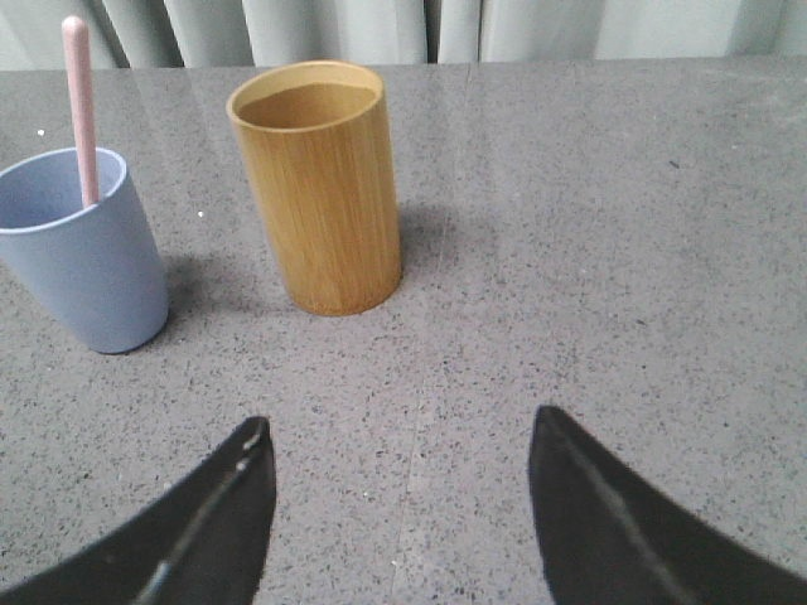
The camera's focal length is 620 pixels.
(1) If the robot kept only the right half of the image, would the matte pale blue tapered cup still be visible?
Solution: No.
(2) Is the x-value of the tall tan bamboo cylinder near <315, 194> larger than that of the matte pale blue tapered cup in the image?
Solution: Yes.
